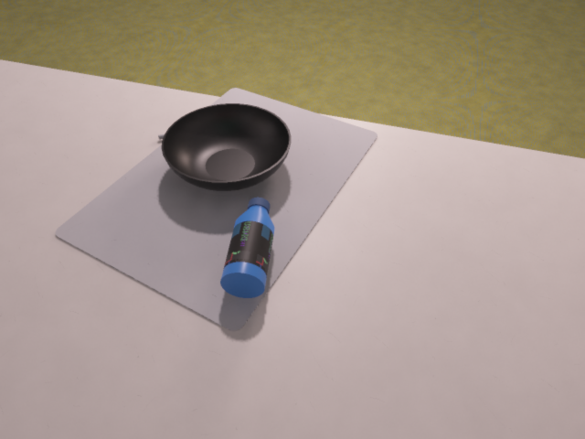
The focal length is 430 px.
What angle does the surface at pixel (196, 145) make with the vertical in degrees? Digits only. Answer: 56
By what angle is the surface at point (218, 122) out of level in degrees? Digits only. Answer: 52
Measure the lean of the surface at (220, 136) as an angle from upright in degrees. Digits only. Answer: 58
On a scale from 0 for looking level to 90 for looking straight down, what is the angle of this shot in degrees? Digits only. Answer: 47
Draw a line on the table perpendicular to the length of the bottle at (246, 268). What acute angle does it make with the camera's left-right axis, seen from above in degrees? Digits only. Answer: 5
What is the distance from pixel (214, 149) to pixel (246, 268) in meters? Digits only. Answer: 0.29
